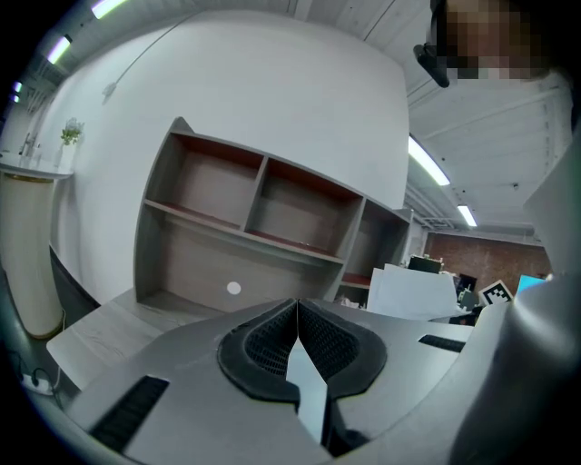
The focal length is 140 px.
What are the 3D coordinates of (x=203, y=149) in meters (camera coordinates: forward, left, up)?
(0.333, 0.258, 0.249)

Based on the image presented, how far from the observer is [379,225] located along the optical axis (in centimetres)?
52.0

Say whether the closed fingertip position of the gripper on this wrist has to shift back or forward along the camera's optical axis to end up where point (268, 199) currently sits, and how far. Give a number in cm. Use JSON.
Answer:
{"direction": "forward", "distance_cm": 32.1}

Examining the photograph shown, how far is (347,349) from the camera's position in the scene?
2.17 inches

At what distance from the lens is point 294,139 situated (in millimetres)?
412

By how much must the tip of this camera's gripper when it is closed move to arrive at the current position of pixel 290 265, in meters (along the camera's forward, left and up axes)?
(0.358, 0.010, -0.061)

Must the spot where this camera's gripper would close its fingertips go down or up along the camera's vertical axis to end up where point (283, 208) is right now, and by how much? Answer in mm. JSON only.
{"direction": "up", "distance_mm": 133}

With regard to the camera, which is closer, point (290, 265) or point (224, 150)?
point (224, 150)

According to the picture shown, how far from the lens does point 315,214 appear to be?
1.528 ft

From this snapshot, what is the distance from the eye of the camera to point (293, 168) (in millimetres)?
332

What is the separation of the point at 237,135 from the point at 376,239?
647mm

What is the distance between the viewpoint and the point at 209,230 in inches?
15.79

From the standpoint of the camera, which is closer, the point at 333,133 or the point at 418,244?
the point at 333,133

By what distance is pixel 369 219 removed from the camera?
508 mm

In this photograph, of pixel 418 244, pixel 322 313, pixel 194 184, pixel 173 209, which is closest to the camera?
pixel 322 313

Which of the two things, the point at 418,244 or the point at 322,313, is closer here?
the point at 322,313

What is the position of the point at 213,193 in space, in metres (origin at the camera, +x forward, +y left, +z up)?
(0.392, 0.242, 0.123)

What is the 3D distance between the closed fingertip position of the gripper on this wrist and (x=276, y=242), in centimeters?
22.8

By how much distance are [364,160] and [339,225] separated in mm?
296

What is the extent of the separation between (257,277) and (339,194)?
38.7 centimetres

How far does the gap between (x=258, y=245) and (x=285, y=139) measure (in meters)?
0.366

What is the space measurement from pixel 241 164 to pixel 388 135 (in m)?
0.661

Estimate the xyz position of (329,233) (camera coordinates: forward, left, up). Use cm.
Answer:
(48.2, -14.1, -0.4)

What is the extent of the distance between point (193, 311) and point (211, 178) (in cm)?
44.1

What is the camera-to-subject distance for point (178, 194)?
0.367 meters

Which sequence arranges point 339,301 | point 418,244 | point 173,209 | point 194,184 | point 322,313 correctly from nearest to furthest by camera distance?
point 322,313 → point 173,209 → point 194,184 → point 339,301 → point 418,244

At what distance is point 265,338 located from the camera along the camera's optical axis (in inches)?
2.63
